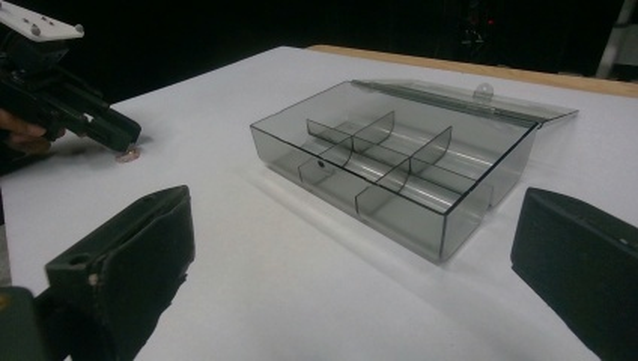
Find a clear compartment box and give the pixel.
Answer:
(482, 181)

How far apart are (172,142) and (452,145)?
0.300m

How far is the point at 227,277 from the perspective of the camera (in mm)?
206

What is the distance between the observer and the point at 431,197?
238 mm

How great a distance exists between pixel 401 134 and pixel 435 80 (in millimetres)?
158

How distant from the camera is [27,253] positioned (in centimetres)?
25.1

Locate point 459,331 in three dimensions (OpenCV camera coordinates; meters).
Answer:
(0.069, 0.074, 0.160)

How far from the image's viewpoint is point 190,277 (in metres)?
0.210

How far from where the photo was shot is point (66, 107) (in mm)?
330

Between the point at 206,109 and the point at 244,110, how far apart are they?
0.205 feet

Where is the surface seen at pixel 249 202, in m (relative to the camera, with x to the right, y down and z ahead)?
(-0.056, 0.018, 0.266)

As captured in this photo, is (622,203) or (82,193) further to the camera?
(82,193)

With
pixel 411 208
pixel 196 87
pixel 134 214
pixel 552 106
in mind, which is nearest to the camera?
pixel 134 214

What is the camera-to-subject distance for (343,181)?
0.216 m

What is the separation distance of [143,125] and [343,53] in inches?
15.45

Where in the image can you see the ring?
(128, 157)

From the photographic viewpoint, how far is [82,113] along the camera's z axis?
33.8cm

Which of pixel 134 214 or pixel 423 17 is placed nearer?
pixel 134 214

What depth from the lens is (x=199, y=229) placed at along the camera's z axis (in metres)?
0.247
